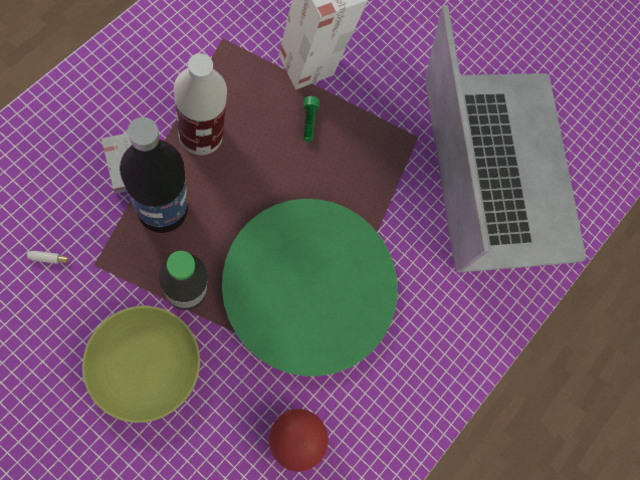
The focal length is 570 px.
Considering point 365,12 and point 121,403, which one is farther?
point 365,12

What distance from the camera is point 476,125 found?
988 mm

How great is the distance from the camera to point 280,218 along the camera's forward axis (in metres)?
0.883

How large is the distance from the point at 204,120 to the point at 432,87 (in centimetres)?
38.8

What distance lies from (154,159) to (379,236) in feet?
1.331

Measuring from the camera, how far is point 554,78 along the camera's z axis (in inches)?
41.47

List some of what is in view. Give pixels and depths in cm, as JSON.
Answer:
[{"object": "plug", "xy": [46, 257], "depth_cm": 80.1}, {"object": "bowl", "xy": [141, 364], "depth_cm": 80.7}, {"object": "laptop", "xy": [503, 164], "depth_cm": 98.1}, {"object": "bolt", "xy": [309, 116], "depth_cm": 92.0}]

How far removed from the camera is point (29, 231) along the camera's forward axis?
817 mm

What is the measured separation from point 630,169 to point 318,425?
0.718m

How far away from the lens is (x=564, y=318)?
198.7 cm

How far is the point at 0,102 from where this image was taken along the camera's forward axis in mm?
1755

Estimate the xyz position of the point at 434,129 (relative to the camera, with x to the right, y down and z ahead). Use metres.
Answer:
(0.190, -0.185, 0.967)

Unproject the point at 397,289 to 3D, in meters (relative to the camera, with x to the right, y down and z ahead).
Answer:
(0.119, 0.077, 0.893)

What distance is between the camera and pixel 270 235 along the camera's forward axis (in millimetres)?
877

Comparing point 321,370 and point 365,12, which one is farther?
point 365,12

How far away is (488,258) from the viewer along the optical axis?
94.1 centimetres

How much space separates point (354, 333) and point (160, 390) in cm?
29.4
